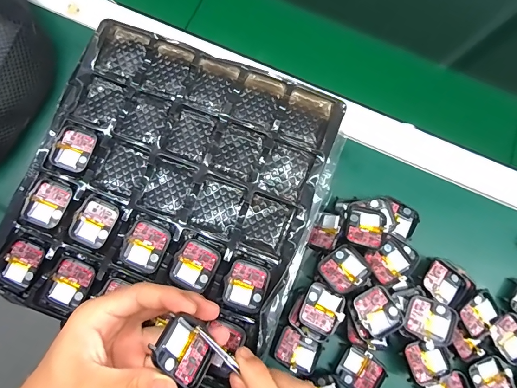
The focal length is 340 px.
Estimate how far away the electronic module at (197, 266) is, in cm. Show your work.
Endpoints: (204, 244), (183, 287)
True span ≈ 4.3 cm
Span in the image = √((204 − 183)² + (287 − 244)²) = 48 px
Distance from the camera = focal length × true span ÷ span in the image = 340 × 4.3 ÷ 48 = 30.5 cm
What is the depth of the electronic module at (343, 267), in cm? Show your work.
Endpoints: (332, 251), (360, 289)
True span ≈ 4.5 cm
Span in the image = √((360 − 332)² + (289 − 251)²) = 47 px
Distance from the camera = focal length × true span ÷ span in the image = 340 × 4.5 ÷ 47 = 32.6 cm
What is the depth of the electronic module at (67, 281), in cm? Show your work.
Endpoints: (80, 261), (58, 306)
True span ≈ 4.5 cm
Span in the image = √((80 − 58)² + (306 − 261)²) = 50 px
Distance from the camera = focal length × true span ÷ span in the image = 340 × 4.5 ÷ 50 = 30.6 cm
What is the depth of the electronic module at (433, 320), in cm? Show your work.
Endpoints: (405, 312), (454, 329)
True span ≈ 5.0 cm
Span in the image = √((454 − 405)² + (329 − 312)²) = 52 px
Distance from the camera = focal length × true span ÷ span in the image = 340 × 5.0 ÷ 52 = 32.7 cm
